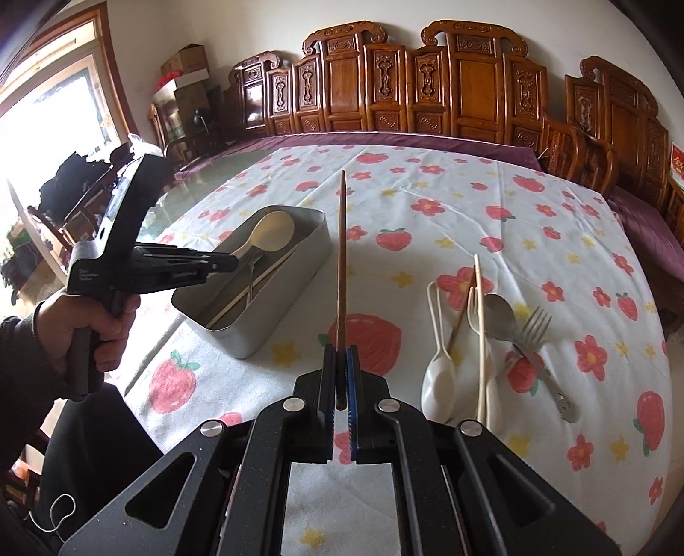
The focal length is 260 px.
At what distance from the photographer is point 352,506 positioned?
15.2cm

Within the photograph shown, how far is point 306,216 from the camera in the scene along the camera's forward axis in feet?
1.178

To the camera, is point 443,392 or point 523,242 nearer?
point 443,392

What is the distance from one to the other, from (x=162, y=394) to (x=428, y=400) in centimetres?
28.8

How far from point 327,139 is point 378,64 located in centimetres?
51.6

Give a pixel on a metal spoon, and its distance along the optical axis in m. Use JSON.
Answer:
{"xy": [500, 314], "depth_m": 0.236}

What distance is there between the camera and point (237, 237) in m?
0.351

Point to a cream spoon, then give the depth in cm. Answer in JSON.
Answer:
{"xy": [440, 376], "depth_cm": 19.9}

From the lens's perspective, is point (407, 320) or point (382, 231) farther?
point (382, 231)

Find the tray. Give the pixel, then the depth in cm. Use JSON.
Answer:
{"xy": [296, 266], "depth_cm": 29.2}

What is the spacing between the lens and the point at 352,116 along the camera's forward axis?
122.1cm

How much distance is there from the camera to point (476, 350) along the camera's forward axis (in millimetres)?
228

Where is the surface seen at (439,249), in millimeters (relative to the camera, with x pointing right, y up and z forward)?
(132, 53, 333)

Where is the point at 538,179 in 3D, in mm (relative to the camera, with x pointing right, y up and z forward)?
(469, 259, 453)

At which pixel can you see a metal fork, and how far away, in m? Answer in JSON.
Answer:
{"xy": [536, 338], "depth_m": 0.217}

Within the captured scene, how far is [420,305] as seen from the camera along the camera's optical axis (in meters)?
0.277

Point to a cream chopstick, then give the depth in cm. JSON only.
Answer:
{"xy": [482, 338], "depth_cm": 21.7}

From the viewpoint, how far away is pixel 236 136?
1659mm

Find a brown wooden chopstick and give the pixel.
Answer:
(342, 256)

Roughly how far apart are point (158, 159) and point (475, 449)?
0.233 m

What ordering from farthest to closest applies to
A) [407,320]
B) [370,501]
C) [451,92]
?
[451,92]
[407,320]
[370,501]

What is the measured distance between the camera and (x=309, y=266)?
0.316 m

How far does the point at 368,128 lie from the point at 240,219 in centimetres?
109.2
